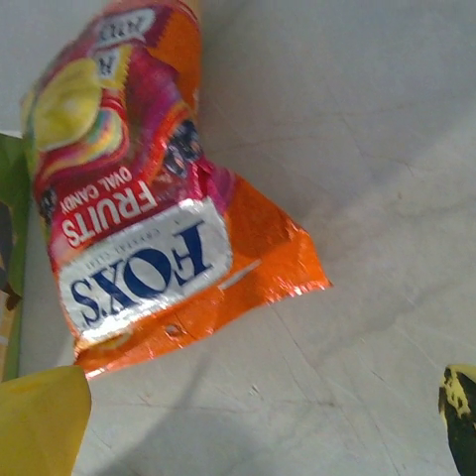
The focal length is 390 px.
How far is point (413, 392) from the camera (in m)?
0.147
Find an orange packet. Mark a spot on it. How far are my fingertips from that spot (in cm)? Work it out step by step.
Where the fingertips would meet: at (263, 386), depth ≈ 9.3 cm
Orange packet: at (143, 218), depth ≈ 14.9 cm
Ahead = object depth - fingertip depth = 14.9 - 9.3 = 5.6 cm
Right of the fingertips ≈ -4.5 cm
Down from the fingertips ≈ -4.3 cm
Straight-line distance = sqrt(ahead^2 + right^2 + down^2) = sqrt(5.6^2 + (-4.5)^2 + (-4.3)^2) = 8.4 cm
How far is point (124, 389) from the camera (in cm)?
20.4
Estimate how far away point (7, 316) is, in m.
0.219
